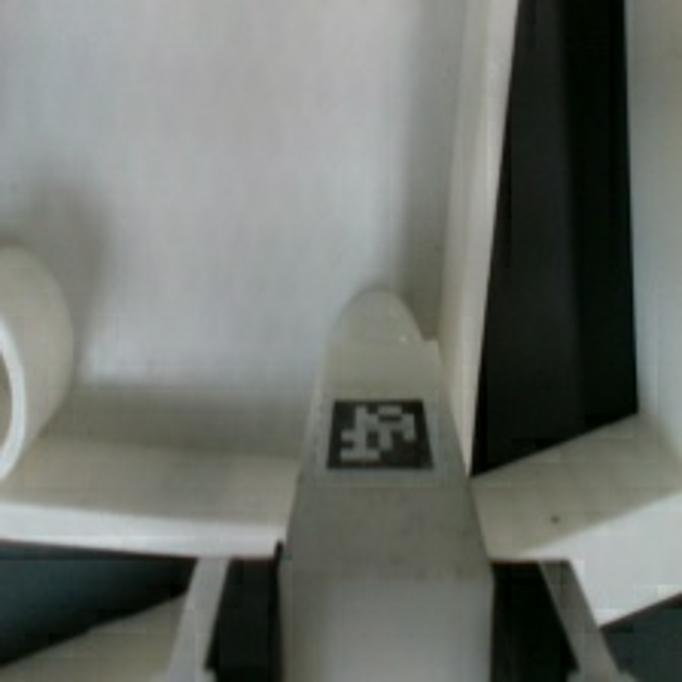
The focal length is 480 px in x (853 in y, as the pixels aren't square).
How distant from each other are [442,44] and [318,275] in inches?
2.09

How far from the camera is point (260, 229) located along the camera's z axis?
14.8 centimetres

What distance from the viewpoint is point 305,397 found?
6.19 inches

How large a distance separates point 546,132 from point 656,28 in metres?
0.031

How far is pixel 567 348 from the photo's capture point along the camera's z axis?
158 mm

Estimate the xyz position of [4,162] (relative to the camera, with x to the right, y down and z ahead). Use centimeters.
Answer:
(-10.2, -2.9, 14.4)

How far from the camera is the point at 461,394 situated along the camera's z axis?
153 mm

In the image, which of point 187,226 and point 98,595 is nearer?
point 187,226

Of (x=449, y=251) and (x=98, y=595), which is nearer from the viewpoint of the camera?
(x=449, y=251)

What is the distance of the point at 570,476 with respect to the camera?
15.2 cm

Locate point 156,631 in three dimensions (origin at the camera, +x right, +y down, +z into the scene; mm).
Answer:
(-66, 58, 169)

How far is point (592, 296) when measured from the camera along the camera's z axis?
0.155 meters

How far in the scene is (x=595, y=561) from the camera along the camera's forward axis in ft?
0.455

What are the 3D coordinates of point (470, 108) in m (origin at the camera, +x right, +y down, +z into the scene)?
(0.037, -0.038, 0.142)

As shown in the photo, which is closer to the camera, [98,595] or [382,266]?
[382,266]

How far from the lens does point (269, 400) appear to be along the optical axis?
0.157m

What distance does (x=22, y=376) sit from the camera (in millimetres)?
133

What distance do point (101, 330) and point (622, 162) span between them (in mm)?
165

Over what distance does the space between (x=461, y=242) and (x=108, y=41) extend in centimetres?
10.9

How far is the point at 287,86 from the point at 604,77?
0.094 m

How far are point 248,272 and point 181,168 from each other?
0.085 ft
